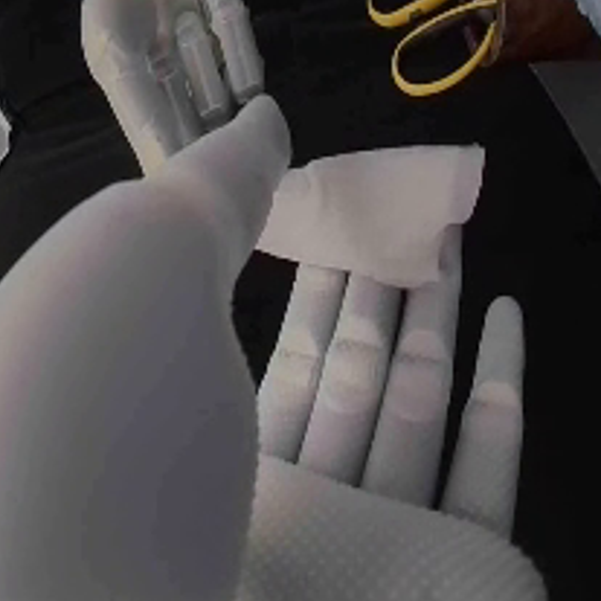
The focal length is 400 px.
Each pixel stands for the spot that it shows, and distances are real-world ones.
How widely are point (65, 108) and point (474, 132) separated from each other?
1.360 metres

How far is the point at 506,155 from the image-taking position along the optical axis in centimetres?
65.5

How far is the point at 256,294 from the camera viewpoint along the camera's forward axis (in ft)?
2.262

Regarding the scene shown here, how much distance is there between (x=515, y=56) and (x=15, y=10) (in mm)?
1487

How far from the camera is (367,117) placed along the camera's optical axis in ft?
2.649

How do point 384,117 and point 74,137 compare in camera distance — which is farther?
point 74,137

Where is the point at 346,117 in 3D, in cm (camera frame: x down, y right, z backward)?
(-31.3, 10.9, -82.3)

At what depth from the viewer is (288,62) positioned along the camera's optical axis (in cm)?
98.5

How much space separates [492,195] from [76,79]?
1371 millimetres

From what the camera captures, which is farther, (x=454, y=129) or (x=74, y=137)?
(x=74, y=137)

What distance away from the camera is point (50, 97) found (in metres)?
1.232

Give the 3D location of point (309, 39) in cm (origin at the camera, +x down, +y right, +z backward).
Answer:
(-58.0, 4.5, -101.4)

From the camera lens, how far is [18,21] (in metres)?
0.993

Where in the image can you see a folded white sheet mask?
(381, 210)

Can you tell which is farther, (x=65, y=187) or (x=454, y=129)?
(x=65, y=187)

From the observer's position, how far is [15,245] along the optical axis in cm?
93.4

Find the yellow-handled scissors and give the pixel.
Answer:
(436, 24)

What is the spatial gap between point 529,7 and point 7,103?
1.759m

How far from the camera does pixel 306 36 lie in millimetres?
1022
